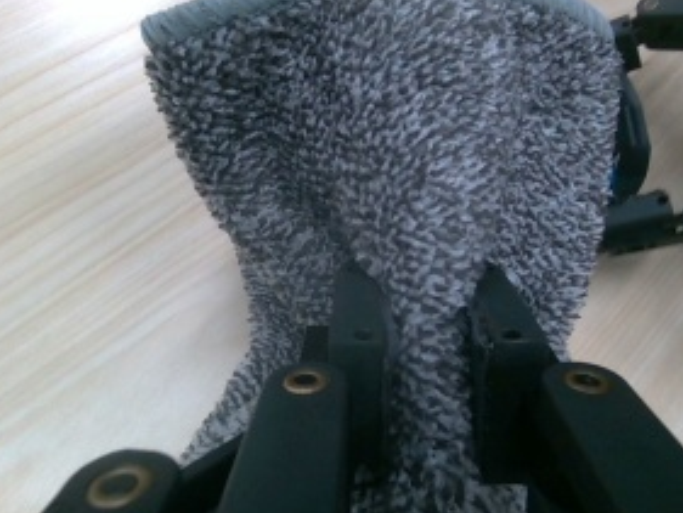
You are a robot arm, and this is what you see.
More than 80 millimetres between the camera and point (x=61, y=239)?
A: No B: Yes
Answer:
B: Yes
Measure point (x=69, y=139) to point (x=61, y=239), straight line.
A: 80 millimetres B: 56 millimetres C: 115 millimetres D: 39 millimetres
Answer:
D: 39 millimetres
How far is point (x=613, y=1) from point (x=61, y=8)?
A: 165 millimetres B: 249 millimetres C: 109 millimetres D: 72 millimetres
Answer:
B: 249 millimetres
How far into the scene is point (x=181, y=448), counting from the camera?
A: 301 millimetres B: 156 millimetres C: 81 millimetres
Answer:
B: 156 millimetres
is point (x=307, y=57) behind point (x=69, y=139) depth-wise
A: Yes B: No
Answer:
B: No
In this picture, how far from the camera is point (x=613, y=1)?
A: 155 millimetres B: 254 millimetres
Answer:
B: 254 millimetres
